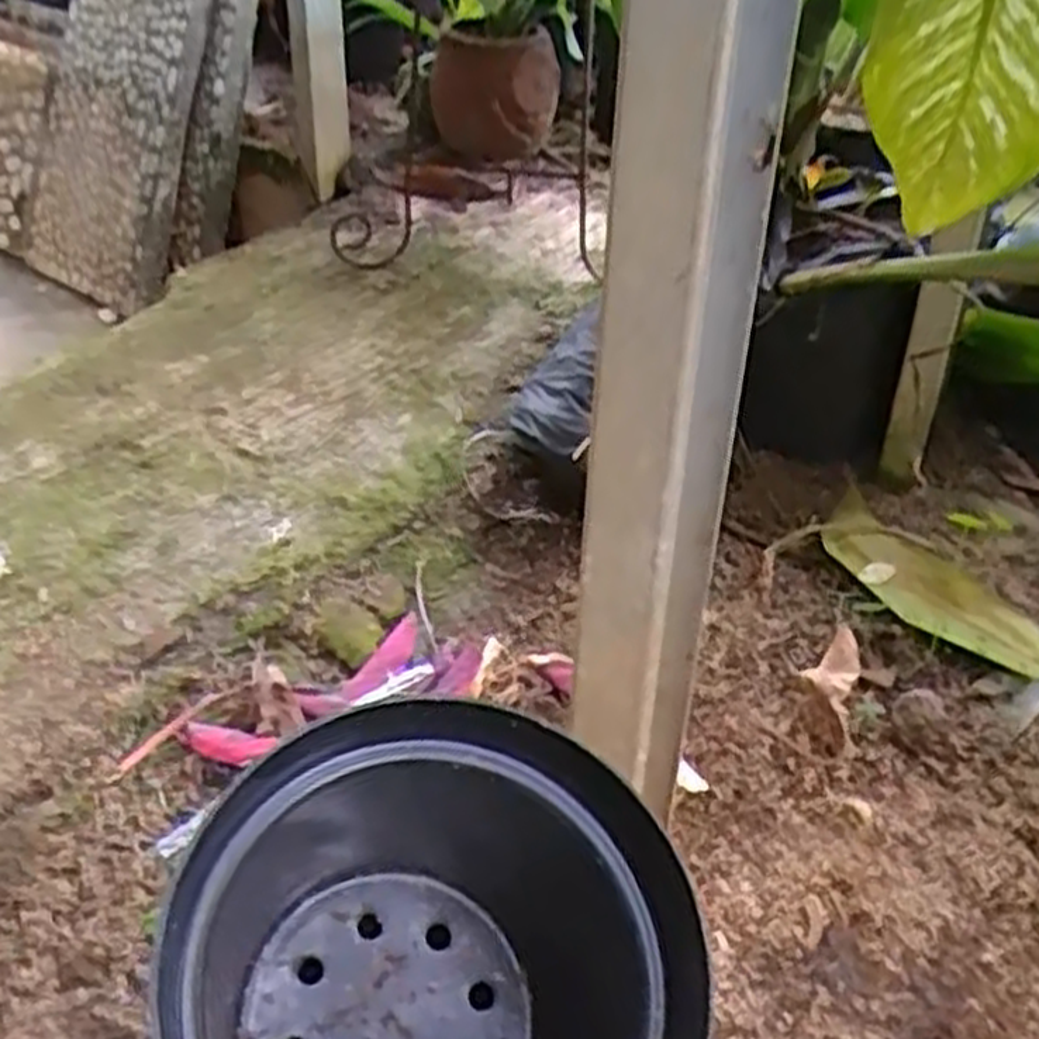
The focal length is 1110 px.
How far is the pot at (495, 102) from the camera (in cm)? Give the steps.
Opposite edges: (495, 38), (495, 162)
Physical size ≈ 15.5 cm
Apparent size = 162 - 38 = 124 px
Depth = focal length · physical size / apparent size = 1110 · 15.5 / 124 = 138.8 cm
